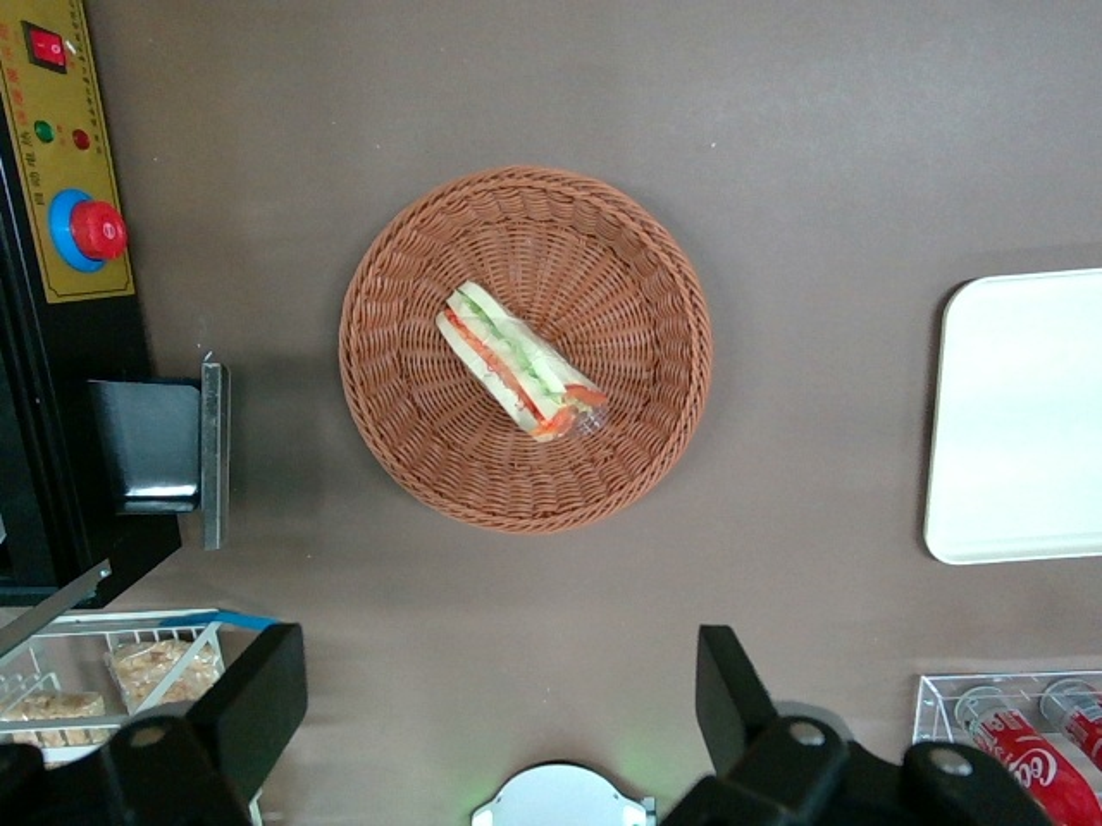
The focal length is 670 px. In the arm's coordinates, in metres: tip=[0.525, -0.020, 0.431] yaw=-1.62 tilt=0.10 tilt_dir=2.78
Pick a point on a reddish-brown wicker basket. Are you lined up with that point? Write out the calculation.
Reddish-brown wicker basket: pixel (557, 241)
Going straight down, the gripper lands at: (549, 378)
Offset right in the picture ≈ 0.003 m
Offset up in the picture ≈ 0.092 m
Picture right, in the arm's axes = (cos(yaw), sin(yaw)) = (cos(-1.62), sin(-1.62)) = (-0.049, -0.999)
Picture up, in the arm's axes = (-sin(yaw), cos(yaw)) = (0.999, -0.049)
Move = offset right * picture right + offset up * picture up = 0.003 * (-0.049, -0.999) + 0.092 * (0.999, -0.049) = (0.092, -0.008) m
Target = tip + move = (0.525, -0.020) + (0.092, -0.008) = (0.617, -0.028) m
Length of the move = sqrt(0.092^2 + (-0.008)^2) = 0.092 m
Lined up (within 0.02 m)? 0.092 >= 0.02, so no
